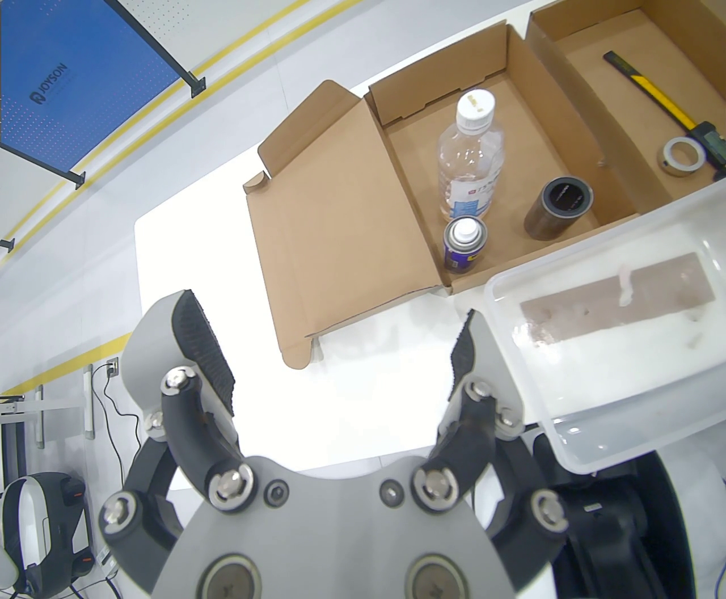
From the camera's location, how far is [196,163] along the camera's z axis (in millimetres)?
1762

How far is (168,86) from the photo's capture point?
1918mm

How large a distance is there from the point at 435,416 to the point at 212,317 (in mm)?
417

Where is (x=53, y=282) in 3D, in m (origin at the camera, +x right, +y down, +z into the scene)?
(-2.475, -0.175, 2.143)

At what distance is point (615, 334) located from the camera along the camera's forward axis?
30.7cm

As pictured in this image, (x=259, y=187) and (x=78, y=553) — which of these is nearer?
(x=259, y=187)

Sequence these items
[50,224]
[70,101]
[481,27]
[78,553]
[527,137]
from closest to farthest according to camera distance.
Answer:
[527,137], [481,27], [78,553], [70,101], [50,224]

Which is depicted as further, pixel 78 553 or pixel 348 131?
pixel 78 553

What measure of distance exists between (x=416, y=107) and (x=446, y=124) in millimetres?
56

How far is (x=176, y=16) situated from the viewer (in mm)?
1495

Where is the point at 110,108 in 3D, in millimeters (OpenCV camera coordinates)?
(-1777, -1483, 1903)

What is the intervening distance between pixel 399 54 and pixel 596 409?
1.84 m

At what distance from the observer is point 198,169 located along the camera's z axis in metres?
1.74

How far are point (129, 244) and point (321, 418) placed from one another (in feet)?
6.98

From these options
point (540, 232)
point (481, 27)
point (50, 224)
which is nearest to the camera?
point (540, 232)

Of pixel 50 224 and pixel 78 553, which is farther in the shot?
pixel 50 224

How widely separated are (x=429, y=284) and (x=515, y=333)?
0.444 ft

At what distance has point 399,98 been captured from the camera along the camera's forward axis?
401 millimetres

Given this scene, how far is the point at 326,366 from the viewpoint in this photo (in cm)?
42.2

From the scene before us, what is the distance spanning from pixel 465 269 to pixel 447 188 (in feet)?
0.34

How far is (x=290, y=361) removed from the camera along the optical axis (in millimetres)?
417

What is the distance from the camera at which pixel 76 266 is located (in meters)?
2.04

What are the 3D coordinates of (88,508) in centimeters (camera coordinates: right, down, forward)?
(-171.4, 138.0, 163.0)
